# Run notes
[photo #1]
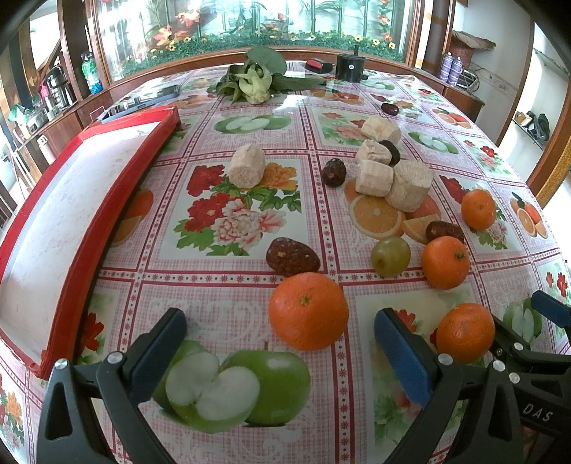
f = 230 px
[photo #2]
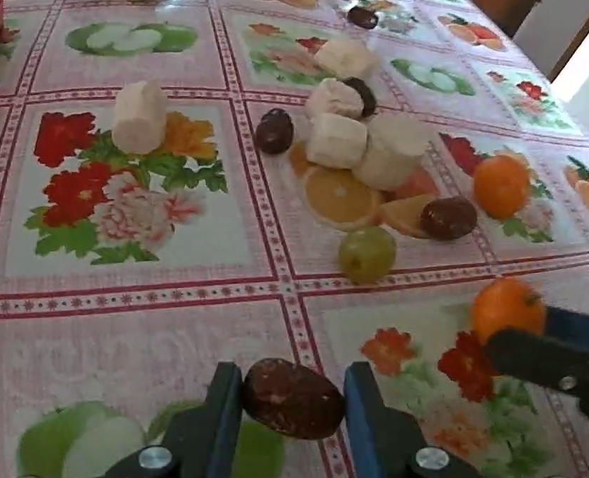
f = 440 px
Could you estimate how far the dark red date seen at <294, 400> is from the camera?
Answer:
0.108 m
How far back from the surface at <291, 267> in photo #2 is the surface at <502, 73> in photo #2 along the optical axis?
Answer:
0.215 m
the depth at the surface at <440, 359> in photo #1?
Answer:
0.060 m
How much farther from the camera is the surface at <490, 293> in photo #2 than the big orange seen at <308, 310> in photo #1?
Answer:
0.080 m
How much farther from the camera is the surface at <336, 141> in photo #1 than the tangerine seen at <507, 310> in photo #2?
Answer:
0.056 m
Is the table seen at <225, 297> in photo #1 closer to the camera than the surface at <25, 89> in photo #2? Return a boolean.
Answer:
true
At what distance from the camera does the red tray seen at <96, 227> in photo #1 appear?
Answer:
0.111 m
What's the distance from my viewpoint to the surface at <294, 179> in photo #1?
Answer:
0.173 m
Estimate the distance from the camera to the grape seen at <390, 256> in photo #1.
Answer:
0.114 m
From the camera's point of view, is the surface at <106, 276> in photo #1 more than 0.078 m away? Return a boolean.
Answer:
true
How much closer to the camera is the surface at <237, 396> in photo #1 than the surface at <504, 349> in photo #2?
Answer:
0.062 m
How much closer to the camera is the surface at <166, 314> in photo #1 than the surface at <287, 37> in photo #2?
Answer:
0.204 m
